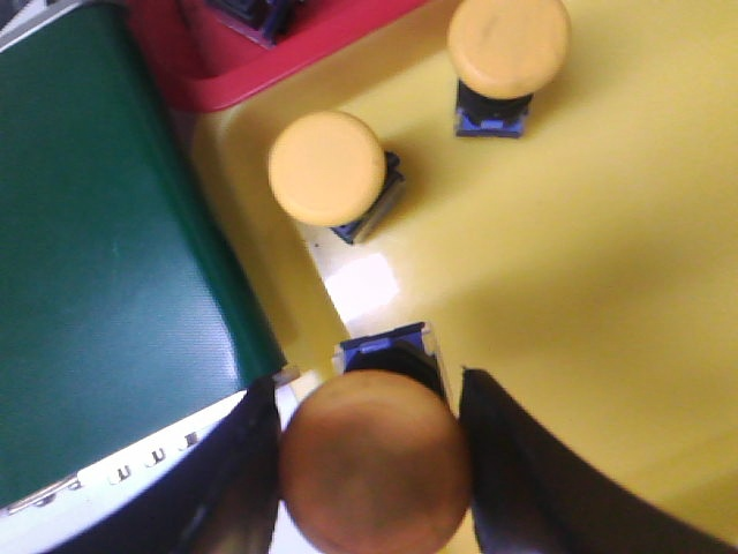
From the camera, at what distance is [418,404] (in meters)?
0.099

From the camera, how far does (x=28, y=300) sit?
206 millimetres

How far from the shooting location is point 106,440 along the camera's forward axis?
199mm

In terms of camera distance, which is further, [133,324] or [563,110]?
[563,110]

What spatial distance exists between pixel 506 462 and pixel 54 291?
181 millimetres

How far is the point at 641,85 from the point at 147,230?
0.694 ft

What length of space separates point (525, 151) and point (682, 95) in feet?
0.227

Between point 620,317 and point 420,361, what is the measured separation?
15.5 centimetres

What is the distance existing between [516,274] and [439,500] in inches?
6.60

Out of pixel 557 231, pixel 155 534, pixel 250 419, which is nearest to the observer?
pixel 155 534

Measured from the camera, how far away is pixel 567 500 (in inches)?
2.77

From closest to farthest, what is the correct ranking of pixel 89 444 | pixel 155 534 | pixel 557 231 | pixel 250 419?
pixel 155 534 < pixel 250 419 < pixel 89 444 < pixel 557 231

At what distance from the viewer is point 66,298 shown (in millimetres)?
204

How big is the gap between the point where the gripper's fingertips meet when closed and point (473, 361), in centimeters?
13.9

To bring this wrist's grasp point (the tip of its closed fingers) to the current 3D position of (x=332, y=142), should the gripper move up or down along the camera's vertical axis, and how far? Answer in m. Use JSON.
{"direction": "up", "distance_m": 0.072}

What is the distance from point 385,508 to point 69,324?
0.517ft

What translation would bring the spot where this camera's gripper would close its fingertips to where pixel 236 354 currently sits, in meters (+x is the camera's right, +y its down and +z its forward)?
(-0.047, -0.001, 0.077)

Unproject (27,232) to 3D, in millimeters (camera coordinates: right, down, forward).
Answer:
(-126, -12, 207)

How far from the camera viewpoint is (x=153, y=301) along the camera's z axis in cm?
19.9

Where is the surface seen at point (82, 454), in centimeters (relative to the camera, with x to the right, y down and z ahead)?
(-10.2, 6.6, 20.0)

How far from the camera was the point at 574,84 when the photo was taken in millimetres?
249

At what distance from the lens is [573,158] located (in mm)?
248

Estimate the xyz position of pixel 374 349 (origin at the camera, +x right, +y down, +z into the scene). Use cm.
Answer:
(0.0, 1.8, 12.1)

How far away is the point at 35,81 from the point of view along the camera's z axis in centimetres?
20.7

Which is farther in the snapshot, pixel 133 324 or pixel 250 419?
pixel 133 324

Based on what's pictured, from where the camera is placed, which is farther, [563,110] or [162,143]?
[563,110]

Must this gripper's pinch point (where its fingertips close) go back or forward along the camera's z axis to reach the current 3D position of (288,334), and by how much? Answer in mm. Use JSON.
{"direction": "forward", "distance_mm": 106}
